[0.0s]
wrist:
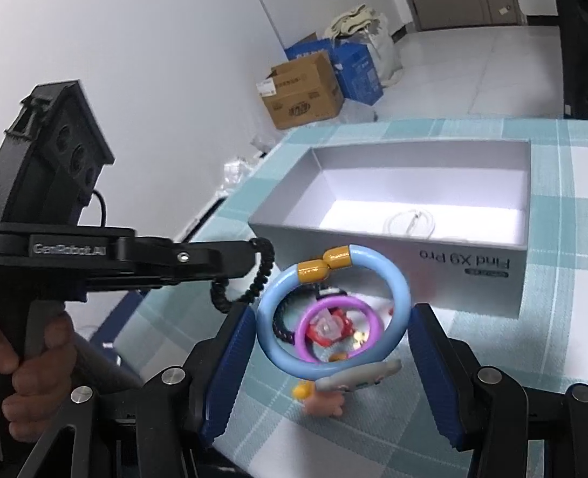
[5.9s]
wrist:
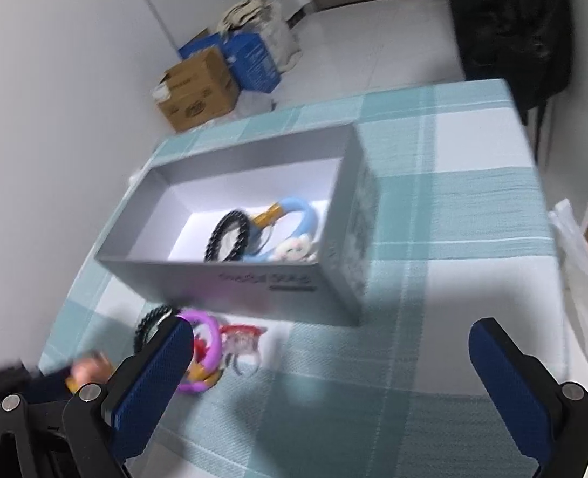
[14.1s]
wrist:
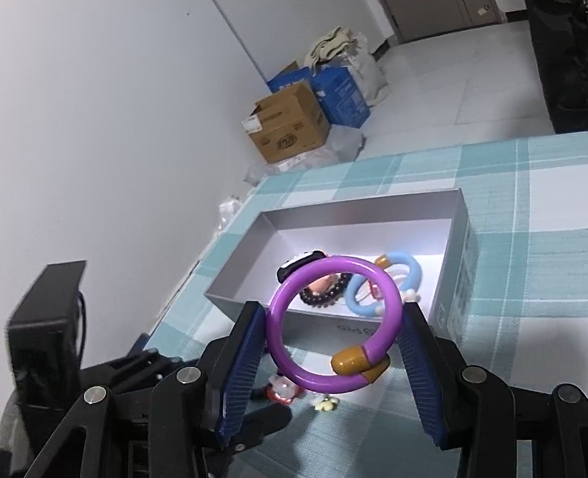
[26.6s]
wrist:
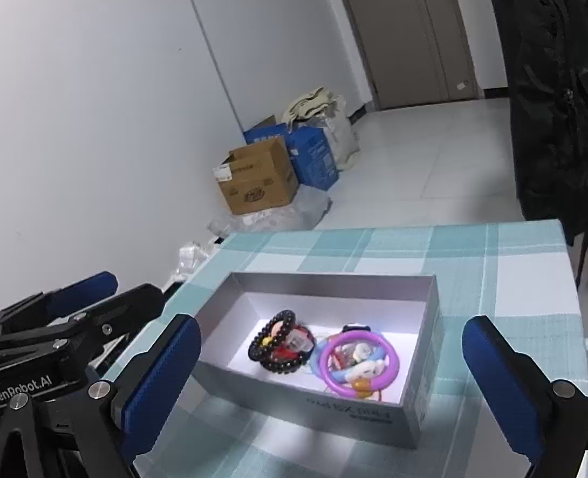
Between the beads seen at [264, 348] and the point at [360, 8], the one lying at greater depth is the point at [360, 8].
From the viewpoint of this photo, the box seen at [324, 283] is two hundred fifty-one millimetres away.
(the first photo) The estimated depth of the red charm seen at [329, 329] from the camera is one hundred ninety-six millimetres.
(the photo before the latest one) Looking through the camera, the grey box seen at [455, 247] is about one hundred sixty-seven millimetres away.
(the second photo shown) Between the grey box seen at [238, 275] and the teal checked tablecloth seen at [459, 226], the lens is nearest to the grey box.
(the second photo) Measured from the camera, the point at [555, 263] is one hundred thirty-seven millimetres away.
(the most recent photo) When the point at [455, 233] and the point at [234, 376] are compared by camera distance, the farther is the point at [455, 233].
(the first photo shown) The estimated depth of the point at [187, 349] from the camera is two hundred fifty-eight millimetres.
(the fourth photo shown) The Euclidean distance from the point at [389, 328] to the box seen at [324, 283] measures sixty-three millimetres.
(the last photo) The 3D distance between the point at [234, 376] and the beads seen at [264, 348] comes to sixty-six millimetres.
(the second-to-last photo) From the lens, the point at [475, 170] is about two hundred seventy-five millimetres away.
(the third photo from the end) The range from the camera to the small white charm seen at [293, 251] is two hundred millimetres.
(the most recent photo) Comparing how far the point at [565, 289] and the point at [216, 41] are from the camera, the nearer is the point at [565, 289].
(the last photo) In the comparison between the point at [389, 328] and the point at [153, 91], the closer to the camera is the point at [389, 328].
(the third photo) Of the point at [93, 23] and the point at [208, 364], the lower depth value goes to the point at [208, 364].
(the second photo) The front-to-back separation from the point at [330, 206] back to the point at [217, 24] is one thousand two hundred sixty-five millimetres.
